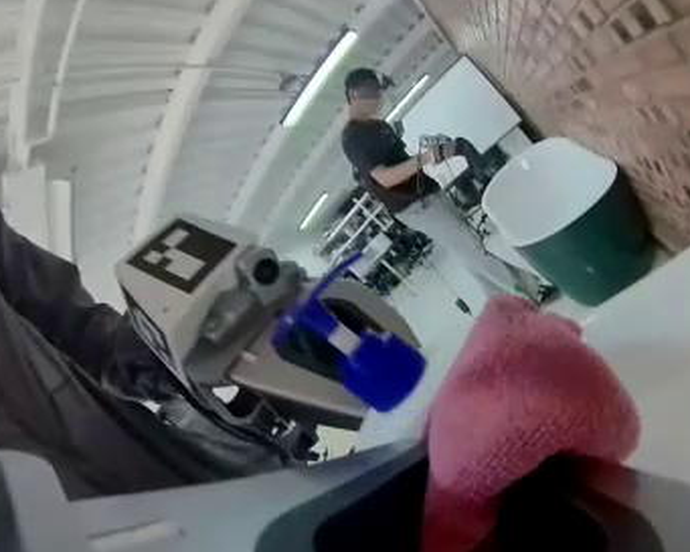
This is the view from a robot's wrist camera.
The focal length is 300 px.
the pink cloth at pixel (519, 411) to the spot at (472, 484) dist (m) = 0.023
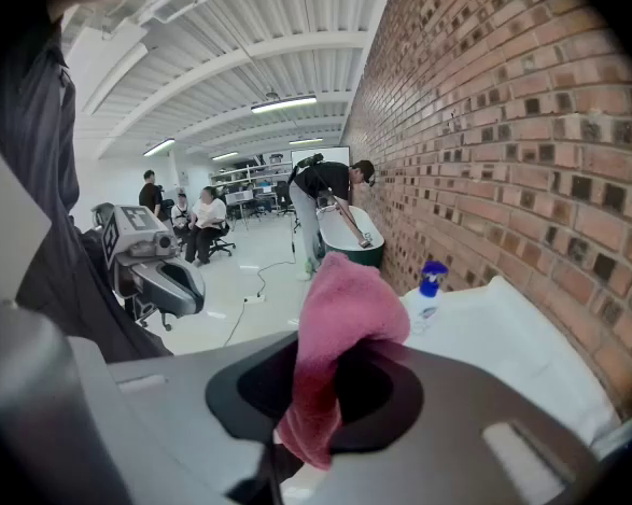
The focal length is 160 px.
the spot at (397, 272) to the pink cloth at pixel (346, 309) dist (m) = 1.251
